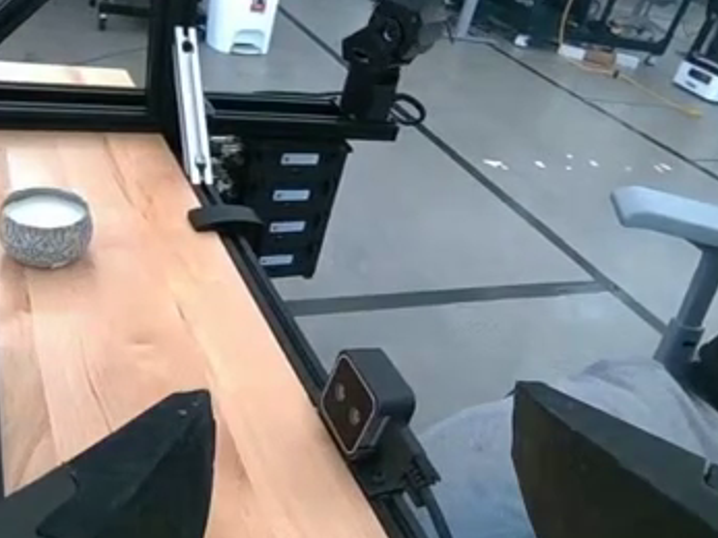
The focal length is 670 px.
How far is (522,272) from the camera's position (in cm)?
256.8

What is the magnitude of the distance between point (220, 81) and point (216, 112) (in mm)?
2720

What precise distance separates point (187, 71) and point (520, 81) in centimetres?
466.4

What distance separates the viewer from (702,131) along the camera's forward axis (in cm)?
505.4

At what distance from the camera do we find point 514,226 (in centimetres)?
288.9

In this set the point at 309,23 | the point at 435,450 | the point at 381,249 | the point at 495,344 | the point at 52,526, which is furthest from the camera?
the point at 309,23

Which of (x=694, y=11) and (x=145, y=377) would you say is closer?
(x=145, y=377)

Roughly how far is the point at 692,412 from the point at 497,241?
194.8 centimetres

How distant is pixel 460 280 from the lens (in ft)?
7.89

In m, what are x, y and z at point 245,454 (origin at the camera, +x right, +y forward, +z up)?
(-0.063, 0.361, -0.102)

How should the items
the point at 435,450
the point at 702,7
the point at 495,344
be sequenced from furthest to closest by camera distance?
the point at 702,7
the point at 495,344
the point at 435,450

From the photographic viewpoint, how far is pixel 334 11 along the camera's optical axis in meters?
4.83

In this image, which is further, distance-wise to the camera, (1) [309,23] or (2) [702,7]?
(2) [702,7]

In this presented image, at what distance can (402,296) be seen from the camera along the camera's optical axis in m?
2.22

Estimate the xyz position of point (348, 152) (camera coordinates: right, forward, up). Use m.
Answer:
(-0.014, 0.796, 0.136)

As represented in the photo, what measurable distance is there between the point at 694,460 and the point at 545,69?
574.3 cm

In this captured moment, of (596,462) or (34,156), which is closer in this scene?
(596,462)

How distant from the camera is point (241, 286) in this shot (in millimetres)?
493

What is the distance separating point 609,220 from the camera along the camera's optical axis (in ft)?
10.54

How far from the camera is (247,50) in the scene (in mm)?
3736

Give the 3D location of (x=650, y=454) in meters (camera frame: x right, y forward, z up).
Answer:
(0.034, 0.080, -0.022)

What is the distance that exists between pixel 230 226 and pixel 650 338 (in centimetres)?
216.2
